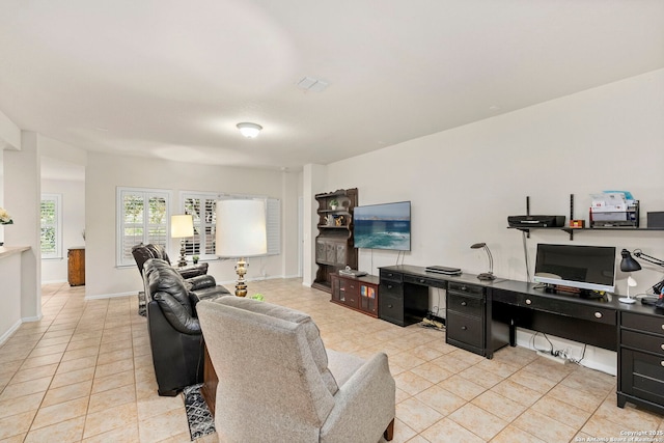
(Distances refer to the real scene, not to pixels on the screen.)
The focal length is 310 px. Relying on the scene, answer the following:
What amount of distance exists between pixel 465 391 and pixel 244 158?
206 inches

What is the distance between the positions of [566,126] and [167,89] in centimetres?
398

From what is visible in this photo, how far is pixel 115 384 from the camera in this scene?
269 centimetres

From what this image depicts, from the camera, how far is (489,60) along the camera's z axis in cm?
251

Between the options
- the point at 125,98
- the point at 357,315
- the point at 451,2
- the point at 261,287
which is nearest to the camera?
the point at 451,2

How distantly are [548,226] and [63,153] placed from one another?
6774 millimetres

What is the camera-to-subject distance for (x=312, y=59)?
2500mm

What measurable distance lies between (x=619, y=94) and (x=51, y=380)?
5.69 metres

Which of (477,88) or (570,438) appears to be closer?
(570,438)

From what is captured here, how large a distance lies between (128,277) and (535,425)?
6.53 metres

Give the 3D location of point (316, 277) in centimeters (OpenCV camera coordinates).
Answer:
(-32, 118, 662)

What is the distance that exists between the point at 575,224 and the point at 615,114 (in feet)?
3.48

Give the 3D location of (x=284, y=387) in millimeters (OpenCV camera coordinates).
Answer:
(-203, 713, 1353)

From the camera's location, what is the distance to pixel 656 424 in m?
2.16

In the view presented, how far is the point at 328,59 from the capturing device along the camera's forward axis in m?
2.50

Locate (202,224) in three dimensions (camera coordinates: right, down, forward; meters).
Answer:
(-2.77, 0.07, 6.74)

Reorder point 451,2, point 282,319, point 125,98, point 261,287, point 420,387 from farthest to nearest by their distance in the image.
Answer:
point 261,287 → point 125,98 → point 420,387 → point 451,2 → point 282,319

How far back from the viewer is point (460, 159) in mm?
4176

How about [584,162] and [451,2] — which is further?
[584,162]

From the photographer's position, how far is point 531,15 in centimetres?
197

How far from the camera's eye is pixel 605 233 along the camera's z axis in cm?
295

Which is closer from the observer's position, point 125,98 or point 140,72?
point 140,72

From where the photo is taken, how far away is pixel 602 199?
2775 mm
